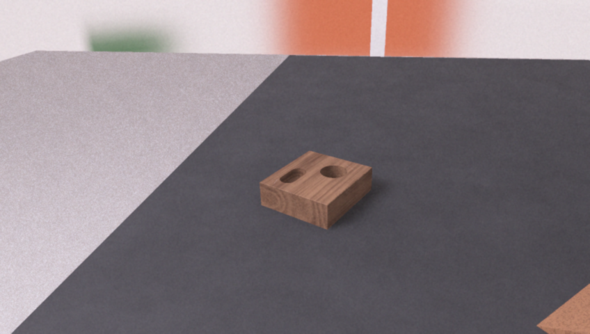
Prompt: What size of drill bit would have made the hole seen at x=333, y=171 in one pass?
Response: 0.028m

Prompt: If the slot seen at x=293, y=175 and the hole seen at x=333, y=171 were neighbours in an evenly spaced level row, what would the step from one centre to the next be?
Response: 0.042m

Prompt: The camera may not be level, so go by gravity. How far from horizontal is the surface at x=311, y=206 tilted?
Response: 90 degrees

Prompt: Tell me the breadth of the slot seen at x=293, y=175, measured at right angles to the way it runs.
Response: 0.017m

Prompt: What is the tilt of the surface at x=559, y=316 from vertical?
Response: 58 degrees

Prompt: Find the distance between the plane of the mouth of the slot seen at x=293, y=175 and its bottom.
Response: 0.010m

